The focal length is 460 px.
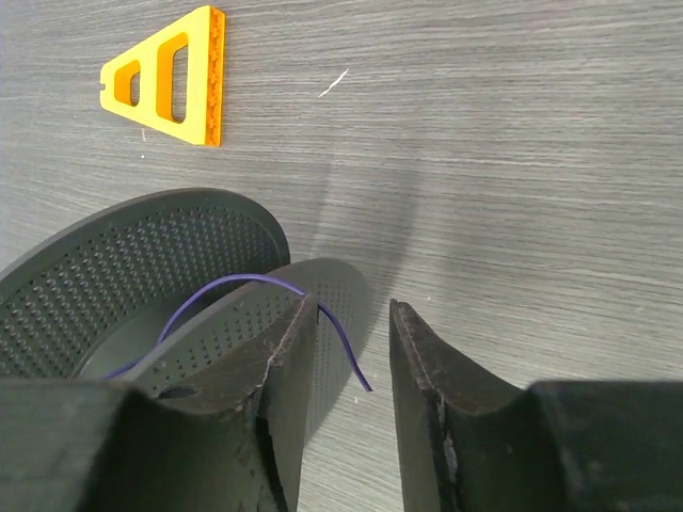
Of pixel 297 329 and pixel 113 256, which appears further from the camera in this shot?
pixel 113 256

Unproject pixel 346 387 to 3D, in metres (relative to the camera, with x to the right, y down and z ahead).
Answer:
(0.003, 0.087, 0.303)

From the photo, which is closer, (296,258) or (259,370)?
(259,370)

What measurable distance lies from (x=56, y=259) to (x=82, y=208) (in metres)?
0.31

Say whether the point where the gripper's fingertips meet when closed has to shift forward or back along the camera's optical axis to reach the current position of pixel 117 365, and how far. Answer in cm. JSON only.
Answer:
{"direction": "forward", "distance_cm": 4.9}

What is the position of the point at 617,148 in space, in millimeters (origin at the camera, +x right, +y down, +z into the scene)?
(132, -51, 215)

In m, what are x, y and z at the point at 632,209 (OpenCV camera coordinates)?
(0.139, -0.022, 0.213)

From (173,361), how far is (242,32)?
0.839 feet

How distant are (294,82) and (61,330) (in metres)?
0.21

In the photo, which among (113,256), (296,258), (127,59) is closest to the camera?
(113,256)

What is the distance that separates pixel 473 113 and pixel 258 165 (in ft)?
0.50

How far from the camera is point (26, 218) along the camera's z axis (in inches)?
19.48

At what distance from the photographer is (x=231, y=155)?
0.34 meters

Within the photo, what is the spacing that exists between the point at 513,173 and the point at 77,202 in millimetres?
398

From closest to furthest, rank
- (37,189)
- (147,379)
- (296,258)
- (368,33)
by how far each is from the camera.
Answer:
(147,379) < (368,33) < (296,258) < (37,189)

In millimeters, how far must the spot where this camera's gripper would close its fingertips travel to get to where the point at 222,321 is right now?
55

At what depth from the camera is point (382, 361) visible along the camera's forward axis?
0.944 ft

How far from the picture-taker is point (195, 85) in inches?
13.10

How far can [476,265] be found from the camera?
25.4cm

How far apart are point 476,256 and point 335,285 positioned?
82 mm

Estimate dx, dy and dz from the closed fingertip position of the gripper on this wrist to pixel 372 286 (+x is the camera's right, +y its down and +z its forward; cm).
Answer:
(1.7, 0.2, 13.8)

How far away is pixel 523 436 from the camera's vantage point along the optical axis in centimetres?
3.9

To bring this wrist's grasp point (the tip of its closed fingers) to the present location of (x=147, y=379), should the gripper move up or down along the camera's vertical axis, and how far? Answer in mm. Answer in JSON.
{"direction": "down", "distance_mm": 24}

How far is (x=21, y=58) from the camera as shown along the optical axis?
47.8 centimetres

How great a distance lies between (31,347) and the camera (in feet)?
0.57

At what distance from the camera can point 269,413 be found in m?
0.08

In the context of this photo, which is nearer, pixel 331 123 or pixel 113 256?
pixel 113 256
